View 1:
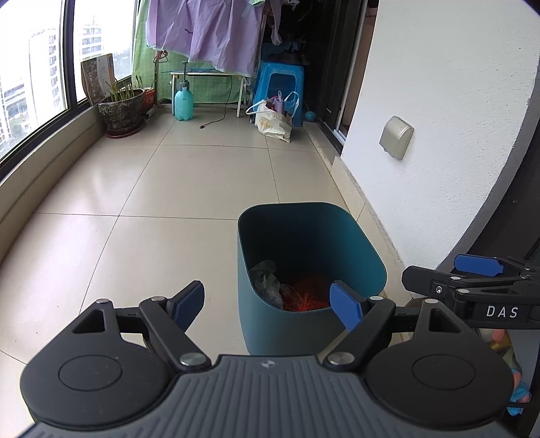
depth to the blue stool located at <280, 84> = 4.9 feet
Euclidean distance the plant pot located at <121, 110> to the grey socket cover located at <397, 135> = 4.6 feet
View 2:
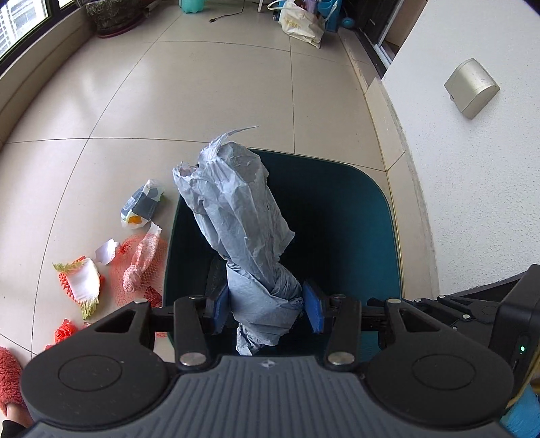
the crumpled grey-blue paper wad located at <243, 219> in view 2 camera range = 0.4 feet
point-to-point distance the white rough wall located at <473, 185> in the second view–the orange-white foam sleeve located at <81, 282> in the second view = 2.7 feet
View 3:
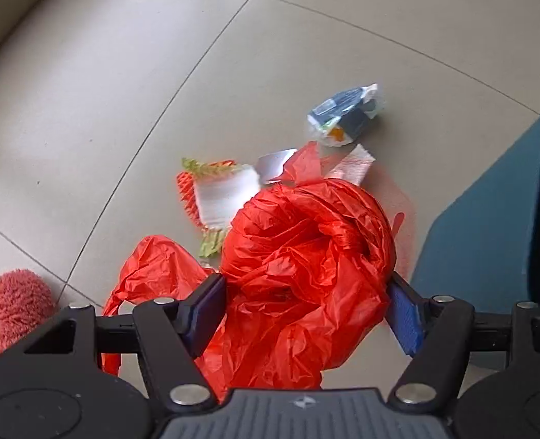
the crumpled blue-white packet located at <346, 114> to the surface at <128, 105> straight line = 1.1 feet
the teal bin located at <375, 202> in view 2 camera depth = 0.9 feet
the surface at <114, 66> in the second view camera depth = 2.3 feet
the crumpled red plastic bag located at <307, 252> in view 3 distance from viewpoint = 0.5 feet
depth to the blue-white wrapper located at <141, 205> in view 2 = 1.6 feet
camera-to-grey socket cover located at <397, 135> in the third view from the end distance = 2.1 feet
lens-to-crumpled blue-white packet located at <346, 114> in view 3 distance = 1.7 feet
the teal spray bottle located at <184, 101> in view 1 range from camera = 4.8 feet
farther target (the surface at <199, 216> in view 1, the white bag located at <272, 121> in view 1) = the white bag located at <272, 121> in view 1
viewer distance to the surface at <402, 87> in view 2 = 2.0 feet
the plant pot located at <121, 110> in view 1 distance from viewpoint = 3.8 feet
